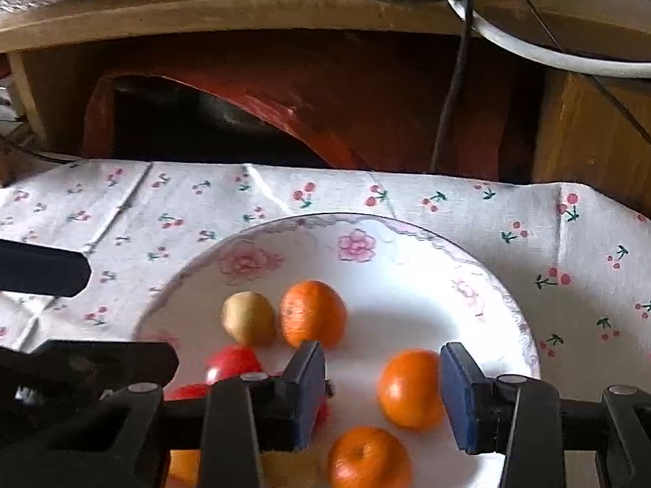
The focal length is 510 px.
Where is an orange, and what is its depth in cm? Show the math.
Position in the image: (412, 388)
Endpoints: (404, 350), (413, 431)
Span in the image = √((413 − 404)² + (431 − 350)²) = 81 px
True span ≈ 3.4 cm
Depth = focal length × true span ÷ span in the image = 510 × 3.4 ÷ 81 = 21.4 cm
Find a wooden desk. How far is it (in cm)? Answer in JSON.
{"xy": [307, 6], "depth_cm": 24.5}
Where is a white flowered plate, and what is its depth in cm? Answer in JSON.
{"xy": [307, 239], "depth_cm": 26.6}
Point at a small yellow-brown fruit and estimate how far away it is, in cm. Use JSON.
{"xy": [248, 317], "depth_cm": 23.0}
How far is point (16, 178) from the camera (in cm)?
35.8
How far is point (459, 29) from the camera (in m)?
0.238
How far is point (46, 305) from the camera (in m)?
0.268
